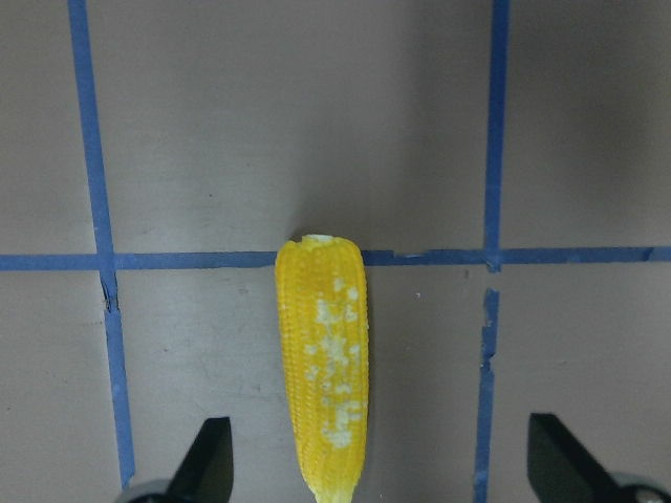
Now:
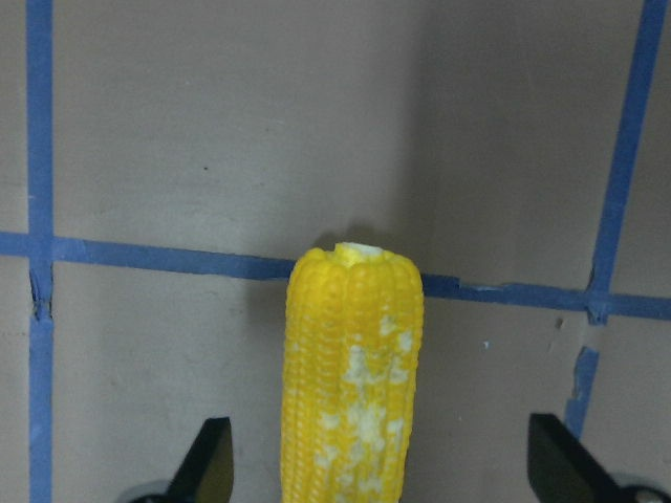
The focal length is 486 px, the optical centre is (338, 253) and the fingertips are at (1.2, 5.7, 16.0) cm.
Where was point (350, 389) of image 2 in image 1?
[321, 327]
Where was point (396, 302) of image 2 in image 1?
[343, 269]
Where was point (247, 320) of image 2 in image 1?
[252, 295]
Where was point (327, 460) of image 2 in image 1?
[313, 375]
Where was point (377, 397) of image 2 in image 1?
[339, 331]
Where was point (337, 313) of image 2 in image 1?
[305, 280]
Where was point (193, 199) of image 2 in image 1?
[204, 217]
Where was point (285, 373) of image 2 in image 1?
[280, 325]
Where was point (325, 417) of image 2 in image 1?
[308, 347]
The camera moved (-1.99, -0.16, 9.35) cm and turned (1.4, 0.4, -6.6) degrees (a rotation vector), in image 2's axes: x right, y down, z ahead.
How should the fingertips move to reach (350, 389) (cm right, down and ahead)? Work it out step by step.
In image 1: (321, 327)
Lens distortion: small
Corrected for the turn = (321, 327) rotated by (-1.4, -0.4, 6.6) degrees = (308, 337)
Parallax in y = 337 - 389 = -52 px
Pixels from centre = 337 - 253 = 84 px
Depth = (focal length · move down - pixels from centre · move ahead) / parallax = (486 · (-0.16) - 84 · 9.35) / (-52) = (-77.76 - 785.4) / (-52) = -863.16 / (-52) = 16.6 cm
Right of the camera = (x - centre x) · depth / focal length = (350 - 338) · 16.6 / 486 = 0.4 cm
Down from the camera = (y - centre y) · depth / focal length = (389 - 253) · 16.6 / 486 = 4.6 cm
From the fingertips = (right, down, depth) - fingertips = (0.4, 4.6, 16.6) - (1.2, 5.7, 16.0) = (-0.8, -1.1, 0.6) cm
Would closing now pinch that exact spot? maybe
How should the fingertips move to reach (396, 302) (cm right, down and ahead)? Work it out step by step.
In image 1: (343, 269)
Lens distortion: small
Corrected for the turn = (343, 269) rotated by (-1.4, -0.4, 6.6) degrees = (337, 281)
Parallax in x = 337 - 396 = -59 px
Pixels from centre = 337 - 338 = -1 px
Depth = (focal length · move right - pixels from centre · move ahead) / parallax = (486 · (-1.99) - (-1) · 9.35) / (-59) = (-967.14 - (-9.35)) / (-59) = -957.79 / (-59) = 16.2 cm
Right of the camera = (x - centre x) · depth / focal length = (396 - 338) · 16.2 / 486 = 1.9 cm
Down from the camera = (y - centre y) · depth / focal length = (302 - 253) · 16.2 / 486 = 1.6 cm
From the fingertips = (right, down, depth) - fingertips = (1.9, 1.6, 16.2) - (1.2, 5.7, 16.0) = (0.7, -4.1, 0.2) cm
Would closing now pinch that exact spot? no
